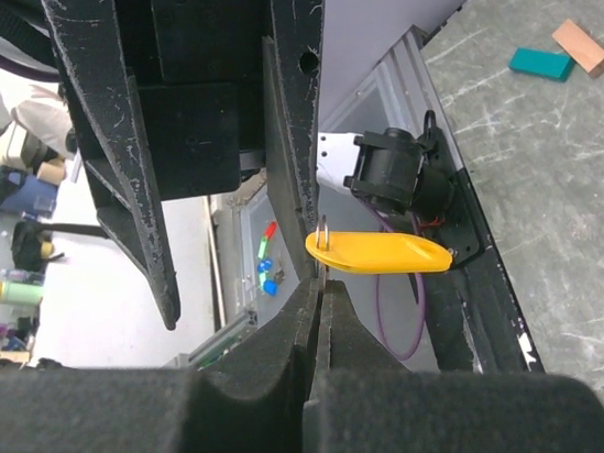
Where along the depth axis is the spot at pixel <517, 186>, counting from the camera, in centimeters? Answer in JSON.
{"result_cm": 52.2}
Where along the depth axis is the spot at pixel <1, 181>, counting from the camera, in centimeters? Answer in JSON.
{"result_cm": 263.4}
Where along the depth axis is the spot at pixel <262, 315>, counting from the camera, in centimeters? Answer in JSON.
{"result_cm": 90.5}
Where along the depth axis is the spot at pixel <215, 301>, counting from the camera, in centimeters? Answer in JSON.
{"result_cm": 282.8}
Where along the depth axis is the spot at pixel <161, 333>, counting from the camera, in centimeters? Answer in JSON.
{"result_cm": 255.5}
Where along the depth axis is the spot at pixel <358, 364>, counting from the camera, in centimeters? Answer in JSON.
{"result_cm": 8.0}
